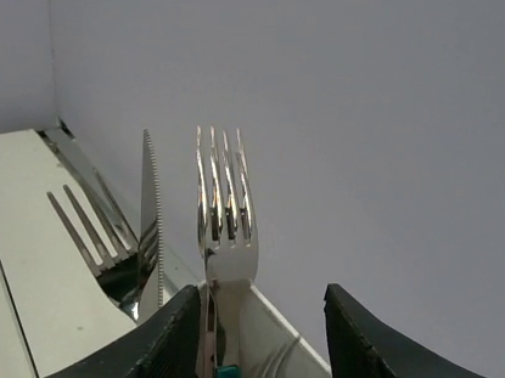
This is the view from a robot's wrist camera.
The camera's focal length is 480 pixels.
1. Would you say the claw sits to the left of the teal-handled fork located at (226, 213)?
Nope
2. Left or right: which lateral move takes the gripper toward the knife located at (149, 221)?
Left
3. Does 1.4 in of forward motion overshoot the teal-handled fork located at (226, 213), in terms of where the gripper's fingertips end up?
Nope
